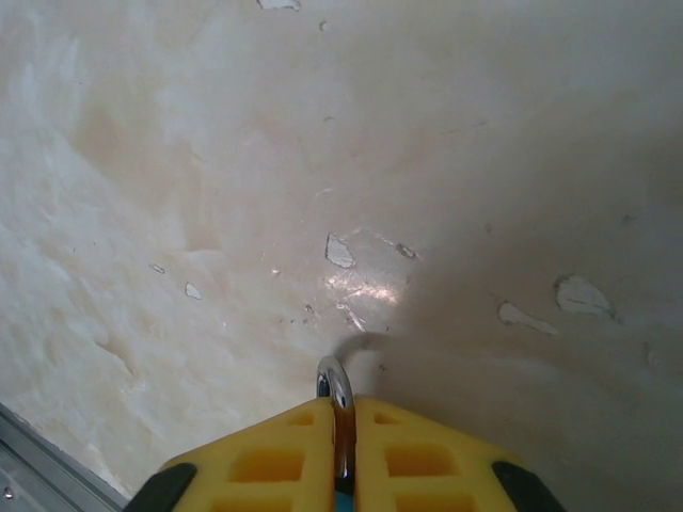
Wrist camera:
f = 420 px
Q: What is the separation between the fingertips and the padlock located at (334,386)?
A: About 8 millimeters.
